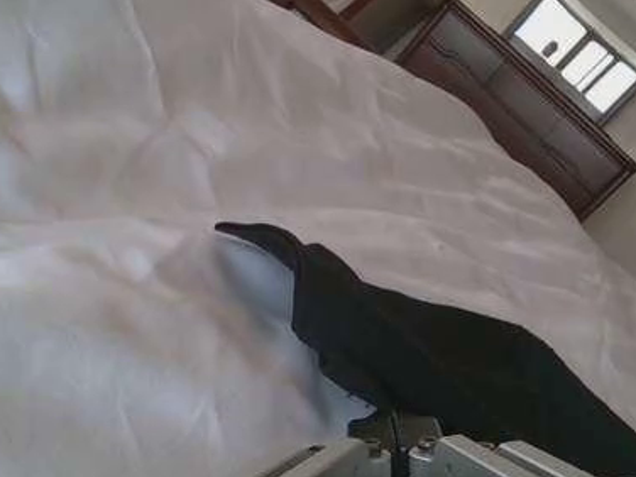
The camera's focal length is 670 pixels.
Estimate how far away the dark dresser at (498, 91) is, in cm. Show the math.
Actual span: about 112.2 cm
Edge pixels: (424, 28), (613, 190)
Apparent span = sqrt((613 - 424)^2 + (190 - 28)^2) = 249 px
Depth = focal length * actual span / apparent span = 670 * 112.2 / 249 = 301.9 cm
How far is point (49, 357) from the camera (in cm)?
15.7
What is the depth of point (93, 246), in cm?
20.3
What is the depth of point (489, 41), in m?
2.981
